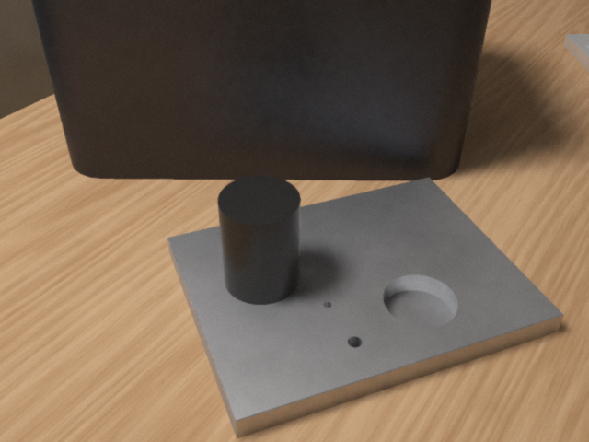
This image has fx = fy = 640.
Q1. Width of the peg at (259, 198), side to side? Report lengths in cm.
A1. 5.1

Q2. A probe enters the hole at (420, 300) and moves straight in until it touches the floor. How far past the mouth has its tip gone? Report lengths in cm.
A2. 1.5

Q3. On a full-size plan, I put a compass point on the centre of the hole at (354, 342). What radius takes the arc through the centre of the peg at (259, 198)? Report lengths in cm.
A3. 8.1

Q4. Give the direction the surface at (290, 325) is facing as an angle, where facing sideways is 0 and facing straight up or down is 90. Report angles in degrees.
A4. 90

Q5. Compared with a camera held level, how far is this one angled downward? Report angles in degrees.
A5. 38

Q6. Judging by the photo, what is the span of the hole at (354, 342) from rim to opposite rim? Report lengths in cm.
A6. 0.9

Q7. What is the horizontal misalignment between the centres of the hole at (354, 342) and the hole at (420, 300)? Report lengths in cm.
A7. 5.8

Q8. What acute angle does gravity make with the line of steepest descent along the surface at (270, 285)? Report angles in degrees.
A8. 0

